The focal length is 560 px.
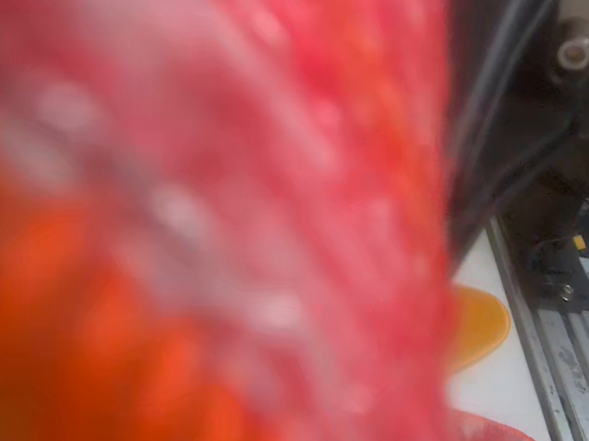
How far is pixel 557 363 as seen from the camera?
410 millimetres

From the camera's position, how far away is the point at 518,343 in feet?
1.376

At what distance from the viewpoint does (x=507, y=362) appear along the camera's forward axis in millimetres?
405

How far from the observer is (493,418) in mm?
368

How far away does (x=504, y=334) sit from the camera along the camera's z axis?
0.420 meters

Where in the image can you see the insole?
(64, 126)
